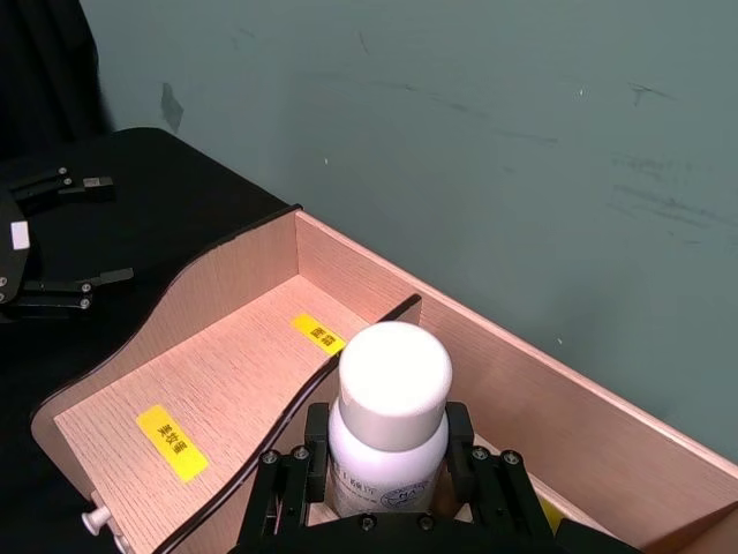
Let me know the depth of pixel (295,19). In cm, please. Digits only. 42.5
From the camera, how far is pixel (589,410)? In cm, please. Digits only. 20.5
Looking at this photo, what's the depth of pixel (121,418)? In cm, please. Digits only. 23.9
What's the z-distance of pixel (150,109) from the camera? In cm, please. Digits only. 72.9
So how far away from us is pixel (30,244) in this picture? In cm, please. Digits only. 27.0
